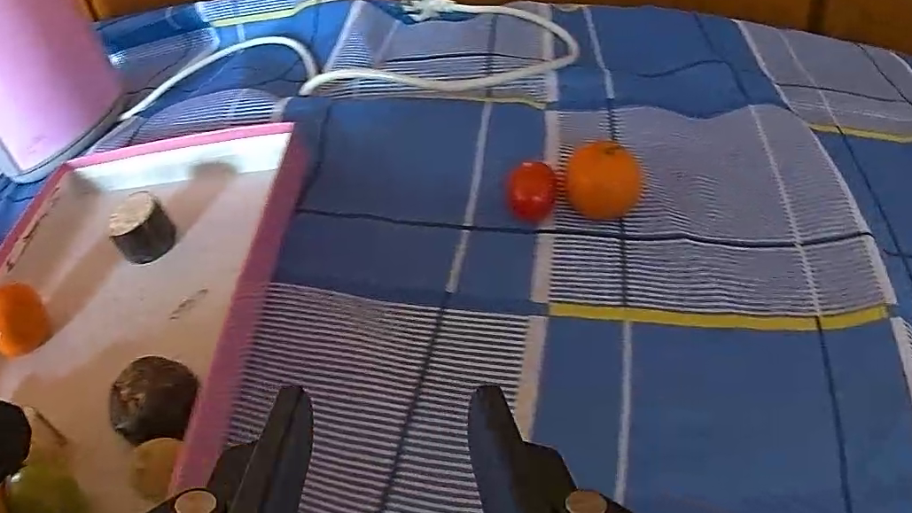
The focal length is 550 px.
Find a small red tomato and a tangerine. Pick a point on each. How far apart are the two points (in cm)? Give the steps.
Small red tomato: pixel (530, 190), depth ≈ 24.6 cm
Tangerine: pixel (604, 179), depth ≈ 23.1 cm
Gap in the image plane ≈ 3.2 cm
Depth gap = 24.6 - 23.1 = 1.5 cm
Distance = √(gap in the image plane² + depth gap²) = √(3.2² + 1.5²) = 3.5 cm
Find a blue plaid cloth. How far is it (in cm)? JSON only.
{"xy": [712, 416], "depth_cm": 16.6}
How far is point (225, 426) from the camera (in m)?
0.196
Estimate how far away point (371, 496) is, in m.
0.174
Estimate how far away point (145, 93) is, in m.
0.449
